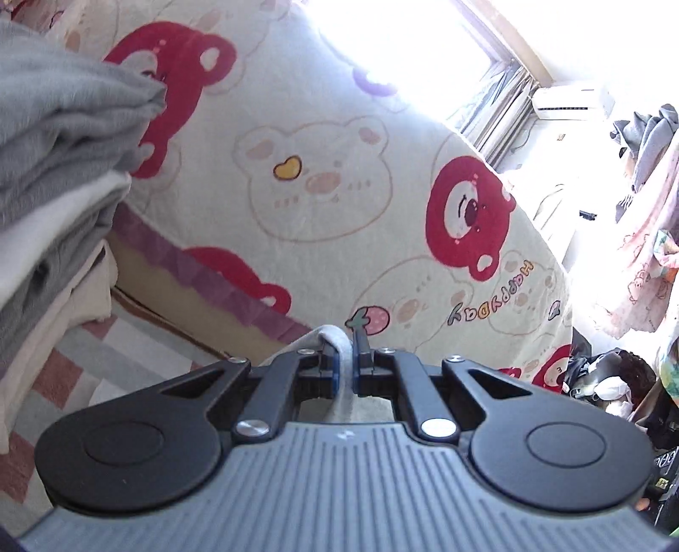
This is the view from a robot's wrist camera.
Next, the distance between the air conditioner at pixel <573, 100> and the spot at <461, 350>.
~2519 millimetres
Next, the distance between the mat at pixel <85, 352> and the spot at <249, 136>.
~372 millimetres
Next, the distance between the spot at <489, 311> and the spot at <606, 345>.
~765 millimetres
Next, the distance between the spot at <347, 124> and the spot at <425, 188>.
~171 millimetres
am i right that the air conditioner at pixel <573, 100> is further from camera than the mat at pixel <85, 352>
yes
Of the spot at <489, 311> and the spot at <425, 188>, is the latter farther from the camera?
no
